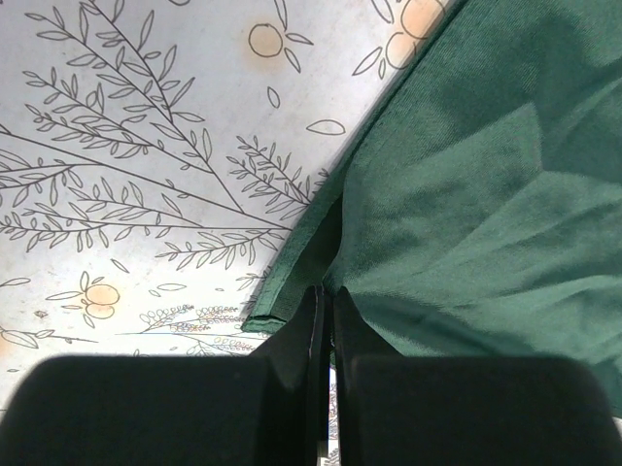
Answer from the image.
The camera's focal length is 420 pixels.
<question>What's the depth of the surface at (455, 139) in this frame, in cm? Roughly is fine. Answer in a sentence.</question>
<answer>Along the camera's viewing axis, the surface at (455, 139) is 13 cm out.</answer>
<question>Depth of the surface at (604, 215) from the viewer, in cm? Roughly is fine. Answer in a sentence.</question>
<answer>The camera sees the surface at (604, 215) at a depth of 16 cm.</answer>
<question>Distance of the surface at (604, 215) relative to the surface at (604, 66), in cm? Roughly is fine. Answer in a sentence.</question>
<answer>The vector from the surface at (604, 66) to the surface at (604, 215) has a length of 7 cm.</answer>
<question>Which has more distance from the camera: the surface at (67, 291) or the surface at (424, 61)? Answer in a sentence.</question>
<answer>Out of the surface at (424, 61) and the surface at (67, 291), the one further from the camera is the surface at (67, 291).</answer>
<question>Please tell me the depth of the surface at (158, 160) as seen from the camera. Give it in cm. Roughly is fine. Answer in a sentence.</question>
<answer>The camera depth at the surface at (158, 160) is 12 cm.</answer>
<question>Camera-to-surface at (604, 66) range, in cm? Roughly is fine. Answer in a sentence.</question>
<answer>The z-distance from the camera to the surface at (604, 66) is 13 cm.</answer>
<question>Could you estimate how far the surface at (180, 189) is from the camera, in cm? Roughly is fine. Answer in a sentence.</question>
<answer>The distance from the camera to the surface at (180, 189) is 13 cm.</answer>
